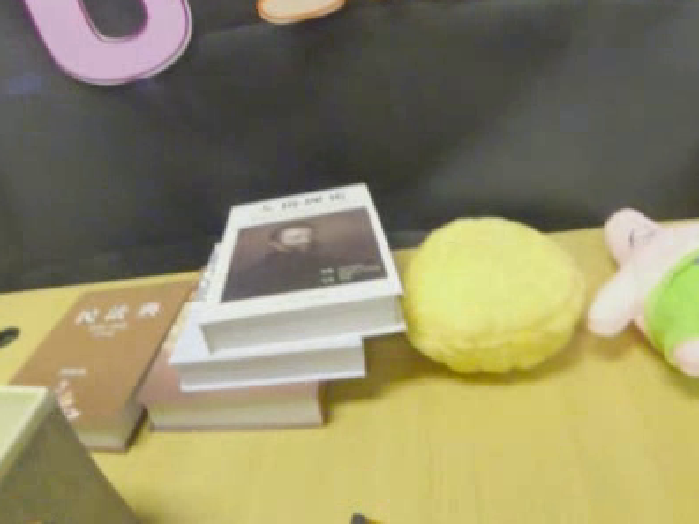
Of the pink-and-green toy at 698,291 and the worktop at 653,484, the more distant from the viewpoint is the pink-and-green toy.
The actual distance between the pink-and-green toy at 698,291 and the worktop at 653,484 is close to 7.2 inches.
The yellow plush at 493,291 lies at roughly 18.9 inches from the camera.
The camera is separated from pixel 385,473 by 16.4 inches.
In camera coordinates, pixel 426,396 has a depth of 19.5 inches.
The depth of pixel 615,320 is 19.6 inches.
